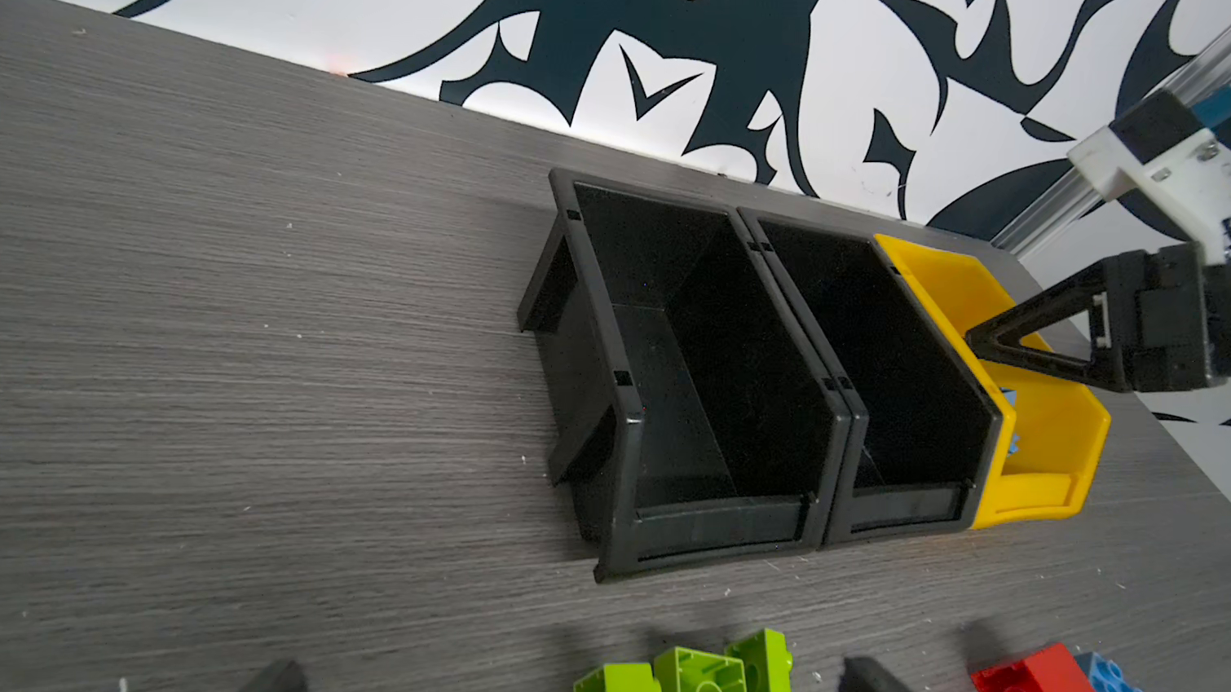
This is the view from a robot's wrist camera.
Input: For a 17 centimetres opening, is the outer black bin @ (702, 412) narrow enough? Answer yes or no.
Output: yes
